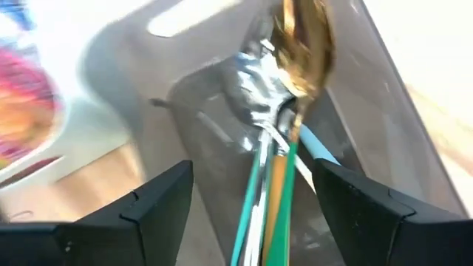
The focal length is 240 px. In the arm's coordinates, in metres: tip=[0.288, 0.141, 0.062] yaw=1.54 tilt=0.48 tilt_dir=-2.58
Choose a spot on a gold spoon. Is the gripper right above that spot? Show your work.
Gold spoon: pixel (303, 44)
Spot straight below the gripper: (273, 162)
Offset right in the picture ≈ 0.020 m
Offset up in the picture ≈ 0.067 m
Picture right, in the arm's axes = (cos(yaw), sin(yaw)) = (cos(1.54), sin(1.54)) = (0.031, 1.000)
Picture up, in the arm's axes = (-sin(yaw), cos(yaw)) = (-1.000, 0.031)
Move = offset right × picture right + offset up × picture up = 0.020 × (0.031, 1.000) + 0.067 × (-1.000, 0.031) = (-0.066, 0.022) m
Goal = tip + move = (0.288, 0.141) + (-0.066, 0.022) = (0.222, 0.163) m
Distance to move = √((-0.066)² + 0.022²) = 0.070 m
Lined up (within 0.02 m)? 0.070 ≥ 0.02, so no
